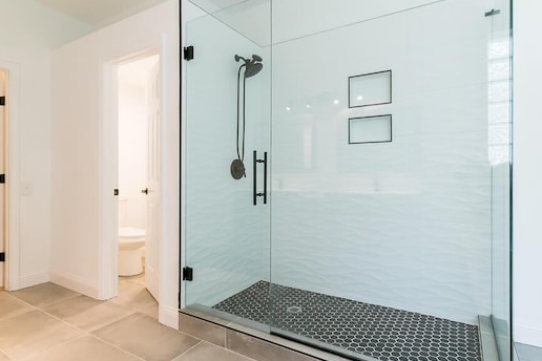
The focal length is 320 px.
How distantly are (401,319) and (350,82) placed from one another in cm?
182

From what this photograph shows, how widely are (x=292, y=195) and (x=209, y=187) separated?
72 centimetres

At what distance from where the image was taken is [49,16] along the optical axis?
10.8 ft

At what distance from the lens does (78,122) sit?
2.99 m

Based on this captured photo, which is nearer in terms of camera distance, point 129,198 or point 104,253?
point 104,253

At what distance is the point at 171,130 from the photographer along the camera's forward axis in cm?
235

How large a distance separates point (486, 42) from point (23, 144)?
3911 millimetres

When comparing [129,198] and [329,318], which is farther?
[129,198]

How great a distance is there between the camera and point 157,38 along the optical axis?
7.84 feet

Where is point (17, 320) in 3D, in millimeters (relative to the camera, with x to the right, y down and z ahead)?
(-1818, 1008, 2398)

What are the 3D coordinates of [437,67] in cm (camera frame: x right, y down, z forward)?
(119, -80, 219)

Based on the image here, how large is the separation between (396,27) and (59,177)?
3.31 metres

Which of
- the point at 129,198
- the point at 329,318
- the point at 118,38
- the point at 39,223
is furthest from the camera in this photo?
the point at 129,198

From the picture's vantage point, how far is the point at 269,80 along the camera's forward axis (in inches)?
107

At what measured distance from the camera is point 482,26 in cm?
203

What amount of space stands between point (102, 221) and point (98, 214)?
0.27 feet

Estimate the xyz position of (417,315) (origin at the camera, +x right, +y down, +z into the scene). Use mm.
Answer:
(1049, 963, 2219)

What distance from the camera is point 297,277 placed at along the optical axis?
2.78 meters

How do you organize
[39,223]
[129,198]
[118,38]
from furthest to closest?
[129,198] > [39,223] > [118,38]

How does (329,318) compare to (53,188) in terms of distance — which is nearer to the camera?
(329,318)

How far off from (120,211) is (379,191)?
325 centimetres

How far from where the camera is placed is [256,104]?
2741 mm

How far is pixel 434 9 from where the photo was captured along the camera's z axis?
220 cm
